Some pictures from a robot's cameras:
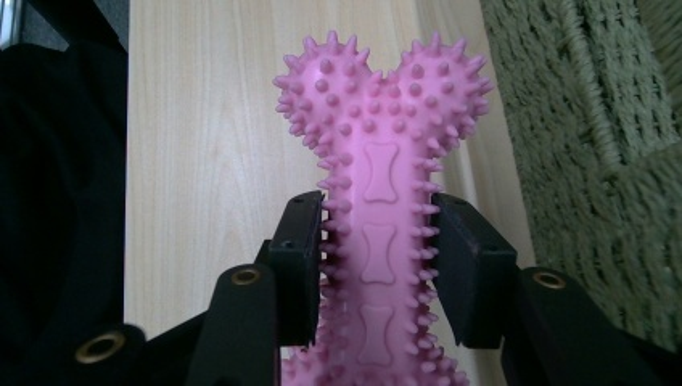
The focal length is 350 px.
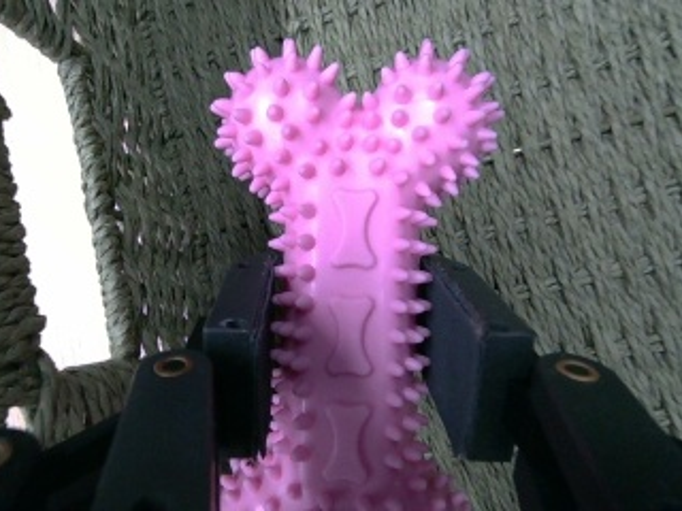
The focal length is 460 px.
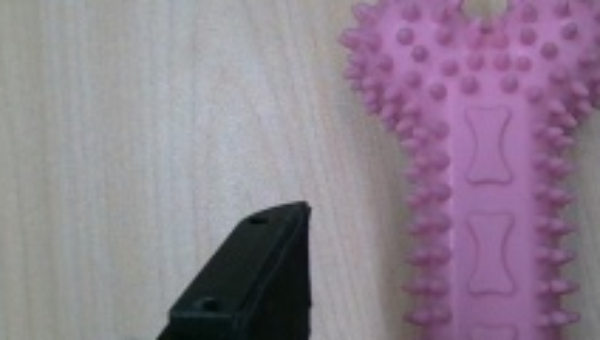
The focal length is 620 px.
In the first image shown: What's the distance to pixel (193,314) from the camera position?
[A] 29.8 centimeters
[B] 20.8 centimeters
[B] 20.8 centimeters

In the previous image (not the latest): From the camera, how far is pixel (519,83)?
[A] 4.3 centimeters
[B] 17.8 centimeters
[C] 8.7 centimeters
[B] 17.8 centimeters

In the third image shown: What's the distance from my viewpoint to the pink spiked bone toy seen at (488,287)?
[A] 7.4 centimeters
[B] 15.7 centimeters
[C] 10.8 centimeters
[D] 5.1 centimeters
[C] 10.8 centimeters

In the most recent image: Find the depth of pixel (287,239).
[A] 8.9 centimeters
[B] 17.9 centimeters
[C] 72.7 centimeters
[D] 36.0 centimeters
[A] 8.9 centimeters

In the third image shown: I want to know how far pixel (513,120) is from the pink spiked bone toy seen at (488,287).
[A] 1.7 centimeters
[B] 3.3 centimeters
[B] 3.3 centimeters

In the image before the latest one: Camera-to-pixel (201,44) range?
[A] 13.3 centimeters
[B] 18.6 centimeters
[B] 18.6 centimeters

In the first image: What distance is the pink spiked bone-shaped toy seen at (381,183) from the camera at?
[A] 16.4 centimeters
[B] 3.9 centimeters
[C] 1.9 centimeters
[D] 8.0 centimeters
[D] 8.0 centimeters

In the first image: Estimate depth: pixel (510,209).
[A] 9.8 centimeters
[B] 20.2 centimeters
[B] 20.2 centimeters

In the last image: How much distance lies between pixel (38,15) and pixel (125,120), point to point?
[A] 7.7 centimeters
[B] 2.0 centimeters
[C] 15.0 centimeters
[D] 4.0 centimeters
[D] 4.0 centimeters

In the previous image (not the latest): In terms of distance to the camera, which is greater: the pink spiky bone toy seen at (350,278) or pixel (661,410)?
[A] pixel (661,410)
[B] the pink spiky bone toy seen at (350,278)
[A] pixel (661,410)

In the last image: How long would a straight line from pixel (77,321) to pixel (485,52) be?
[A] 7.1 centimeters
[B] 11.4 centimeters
[B] 11.4 centimeters

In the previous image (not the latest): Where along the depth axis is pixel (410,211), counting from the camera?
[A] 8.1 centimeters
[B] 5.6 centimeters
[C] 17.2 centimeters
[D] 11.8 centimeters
[A] 8.1 centimeters

